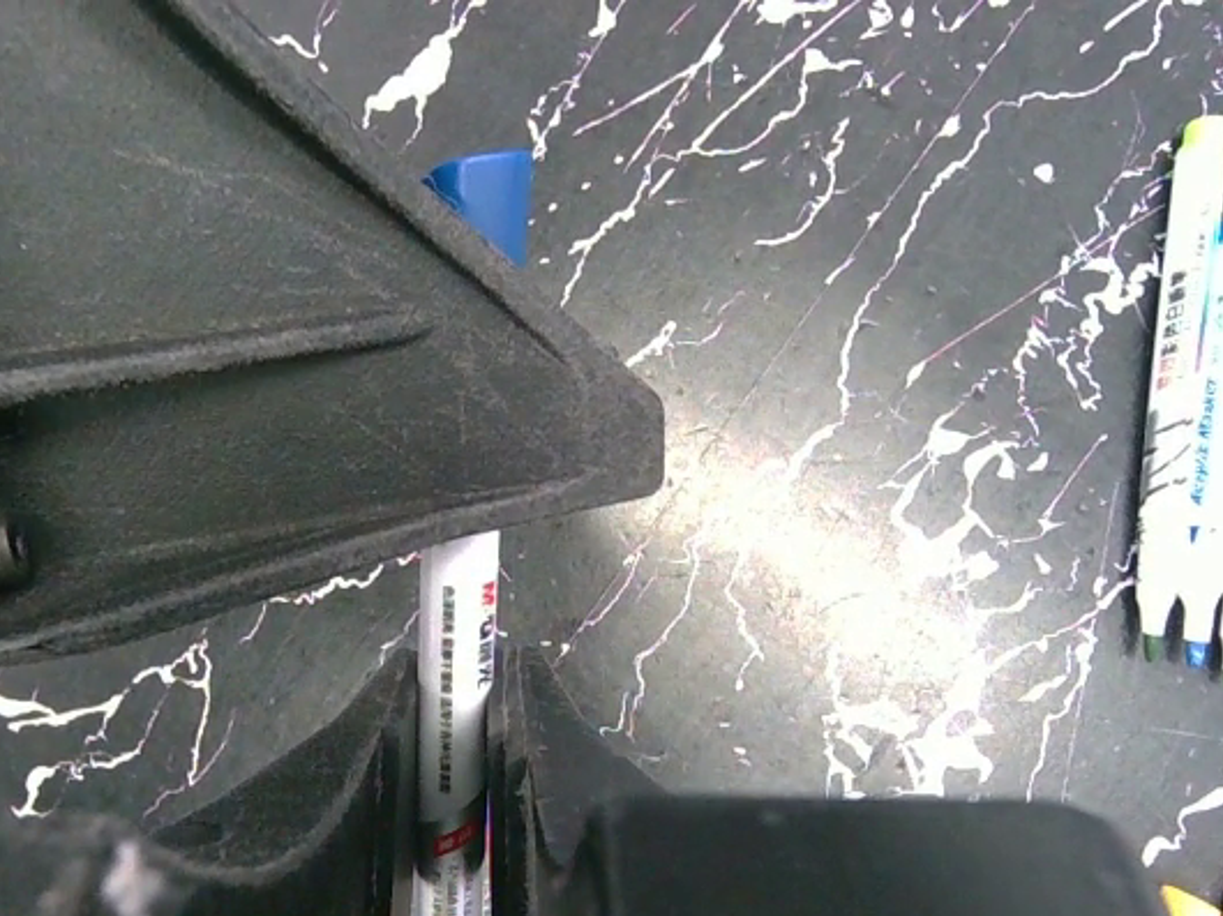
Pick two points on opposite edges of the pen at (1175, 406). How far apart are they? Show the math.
Physical size ≈ 13.4 cm
Endpoints: (1150, 656), (1205, 117)
Size in the image = √((1205 − 1150)² + (656 − 117)²) = 542 px
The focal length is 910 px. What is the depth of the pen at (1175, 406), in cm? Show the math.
Distance from the camera = focal length × physical size / size in the image = 910 × 13.4 / 542 = 22.5 cm
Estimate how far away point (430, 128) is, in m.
0.25
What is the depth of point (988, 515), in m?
0.24
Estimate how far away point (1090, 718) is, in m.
0.23
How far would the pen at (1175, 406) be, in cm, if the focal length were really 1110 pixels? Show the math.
Distance from the camera = focal length × physical size / size in the image = 1110 × 13.4 / 542 = 27.4 cm
